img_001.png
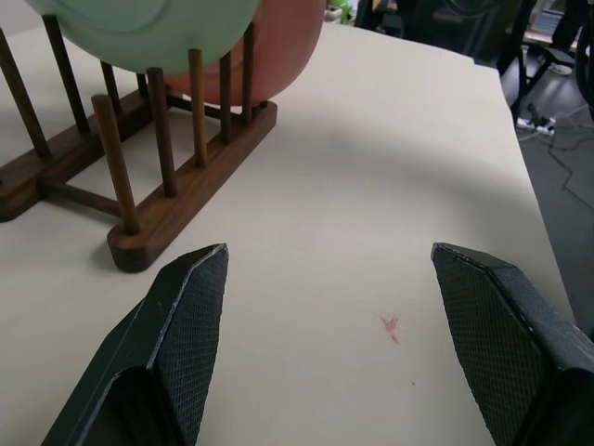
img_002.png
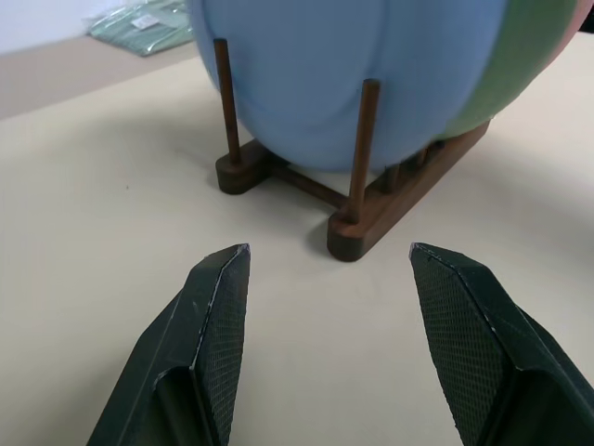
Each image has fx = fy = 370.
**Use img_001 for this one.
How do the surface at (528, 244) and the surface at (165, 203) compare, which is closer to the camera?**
the surface at (165, 203)

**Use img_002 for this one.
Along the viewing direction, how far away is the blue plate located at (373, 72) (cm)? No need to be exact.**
15 cm

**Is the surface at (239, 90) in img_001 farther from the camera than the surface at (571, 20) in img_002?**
yes

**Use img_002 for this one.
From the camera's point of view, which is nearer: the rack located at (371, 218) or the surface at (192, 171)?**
the rack located at (371, 218)

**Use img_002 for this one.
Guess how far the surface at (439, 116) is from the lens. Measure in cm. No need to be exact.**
16 cm

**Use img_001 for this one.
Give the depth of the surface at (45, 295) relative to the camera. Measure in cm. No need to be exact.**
18 cm

